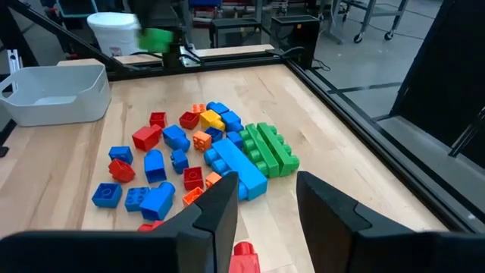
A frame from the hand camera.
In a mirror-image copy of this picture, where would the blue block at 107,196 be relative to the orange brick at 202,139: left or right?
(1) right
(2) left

1

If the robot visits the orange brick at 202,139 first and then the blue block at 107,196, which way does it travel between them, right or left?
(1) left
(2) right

1

